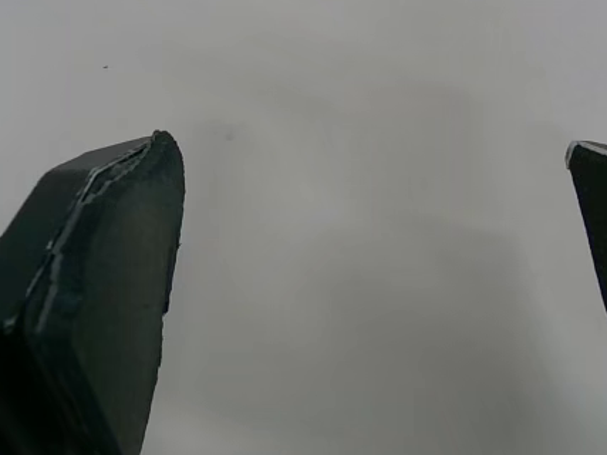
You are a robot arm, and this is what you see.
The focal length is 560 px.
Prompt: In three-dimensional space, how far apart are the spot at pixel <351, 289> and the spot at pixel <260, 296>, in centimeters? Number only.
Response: 1.8

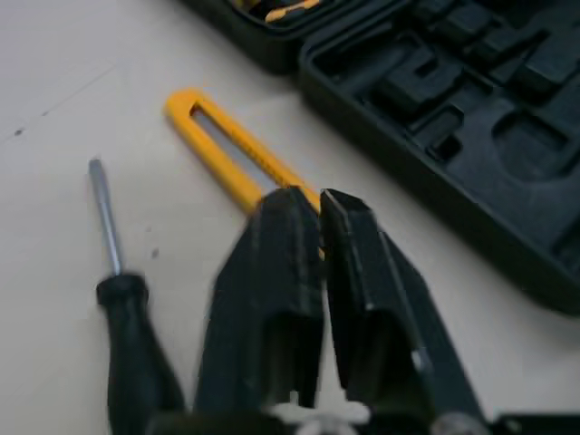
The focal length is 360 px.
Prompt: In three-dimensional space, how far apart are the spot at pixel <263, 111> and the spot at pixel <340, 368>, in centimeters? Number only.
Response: 18.1

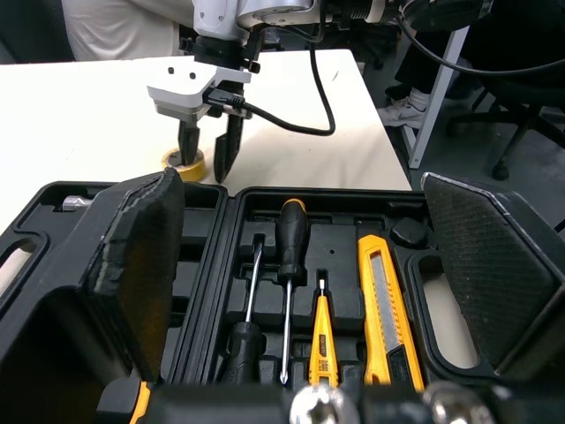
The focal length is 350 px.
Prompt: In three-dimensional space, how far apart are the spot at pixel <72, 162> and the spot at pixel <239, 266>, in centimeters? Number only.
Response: 30.3

